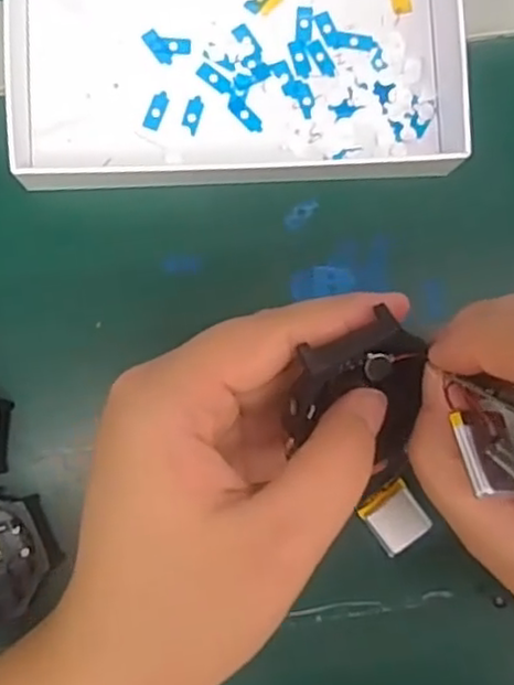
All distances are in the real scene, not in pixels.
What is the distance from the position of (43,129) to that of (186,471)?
6.85 inches

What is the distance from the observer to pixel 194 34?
29.6cm

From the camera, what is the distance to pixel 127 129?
29.2 centimetres

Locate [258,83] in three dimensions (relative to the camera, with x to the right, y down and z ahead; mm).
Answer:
(0, -108, 297)

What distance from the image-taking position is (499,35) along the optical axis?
310 mm

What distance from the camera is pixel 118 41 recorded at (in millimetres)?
293

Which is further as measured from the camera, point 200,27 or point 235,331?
point 200,27

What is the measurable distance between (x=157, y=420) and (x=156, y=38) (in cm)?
18.5

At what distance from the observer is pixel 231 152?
0.295 meters

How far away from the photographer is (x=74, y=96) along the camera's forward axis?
29.0 cm

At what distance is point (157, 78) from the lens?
0.295m

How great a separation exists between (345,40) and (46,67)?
0.408 feet

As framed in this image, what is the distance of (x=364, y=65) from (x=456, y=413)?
174 mm

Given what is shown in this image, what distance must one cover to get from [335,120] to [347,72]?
0.84 inches

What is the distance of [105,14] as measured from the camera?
294 millimetres

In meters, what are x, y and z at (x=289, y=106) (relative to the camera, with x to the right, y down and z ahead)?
(0.013, -0.099, 0.299)

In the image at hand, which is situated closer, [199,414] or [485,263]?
[199,414]

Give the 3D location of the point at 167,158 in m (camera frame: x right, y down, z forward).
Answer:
(-0.037, -0.076, 0.291)

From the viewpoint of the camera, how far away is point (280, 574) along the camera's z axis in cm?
18.0

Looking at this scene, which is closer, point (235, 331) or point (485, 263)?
point (235, 331)

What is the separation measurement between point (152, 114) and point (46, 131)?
0.143 feet
